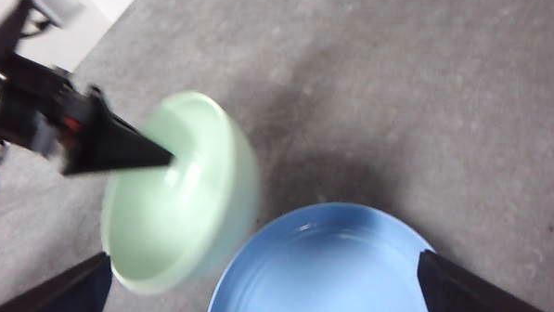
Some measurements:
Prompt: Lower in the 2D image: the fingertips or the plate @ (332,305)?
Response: the plate @ (332,305)

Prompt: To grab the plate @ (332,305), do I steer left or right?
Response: right

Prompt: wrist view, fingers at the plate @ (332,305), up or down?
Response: down

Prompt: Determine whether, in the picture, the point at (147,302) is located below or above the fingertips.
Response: below

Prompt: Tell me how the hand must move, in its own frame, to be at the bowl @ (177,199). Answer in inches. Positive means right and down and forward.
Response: (-3.0, 3.6, 9.1)

